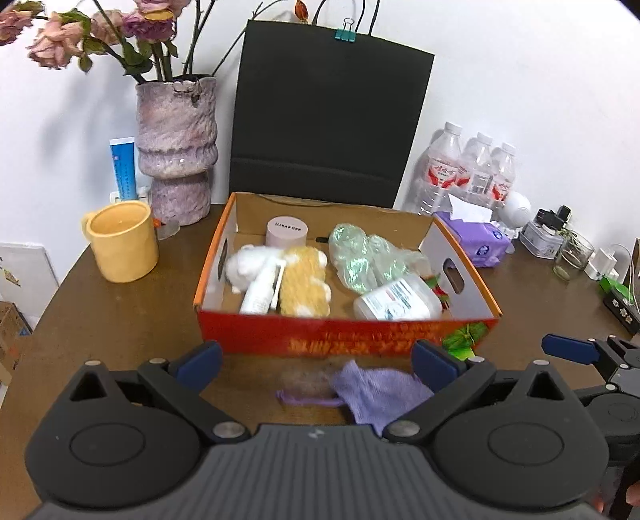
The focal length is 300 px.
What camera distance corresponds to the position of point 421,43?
37.8 centimetres

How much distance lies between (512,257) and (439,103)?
0.367 m

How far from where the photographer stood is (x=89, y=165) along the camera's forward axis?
1.497 ft

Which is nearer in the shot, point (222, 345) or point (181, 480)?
point (181, 480)

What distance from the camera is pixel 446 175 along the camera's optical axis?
47.9 centimetres

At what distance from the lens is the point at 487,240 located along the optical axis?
454mm

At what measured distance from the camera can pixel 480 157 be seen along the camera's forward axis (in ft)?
1.572

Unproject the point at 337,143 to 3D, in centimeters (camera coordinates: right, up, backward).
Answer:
(2.7, 17.1, -38.1)

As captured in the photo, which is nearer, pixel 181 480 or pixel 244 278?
pixel 181 480

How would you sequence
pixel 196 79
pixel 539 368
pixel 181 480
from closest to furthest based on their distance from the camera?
pixel 181 480 < pixel 539 368 < pixel 196 79

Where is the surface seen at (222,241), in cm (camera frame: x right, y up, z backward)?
(-11.1, 3.2, -33.6)

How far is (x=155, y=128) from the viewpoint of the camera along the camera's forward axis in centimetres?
33.4

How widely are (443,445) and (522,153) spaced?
690 millimetres

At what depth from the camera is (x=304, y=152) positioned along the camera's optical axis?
38.6 cm

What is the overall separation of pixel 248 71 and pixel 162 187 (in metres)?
0.220

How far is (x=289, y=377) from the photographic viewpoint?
28.1 centimetres

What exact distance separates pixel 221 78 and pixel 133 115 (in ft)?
0.598

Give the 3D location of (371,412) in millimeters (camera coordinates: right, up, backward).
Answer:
(46, -121, -229)

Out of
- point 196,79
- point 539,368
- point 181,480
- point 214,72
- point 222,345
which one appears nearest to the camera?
point 181,480

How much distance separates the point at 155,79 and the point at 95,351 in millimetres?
373

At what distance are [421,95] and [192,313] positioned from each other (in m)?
0.404

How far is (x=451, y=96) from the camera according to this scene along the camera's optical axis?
0.440 metres

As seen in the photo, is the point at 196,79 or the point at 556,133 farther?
the point at 556,133
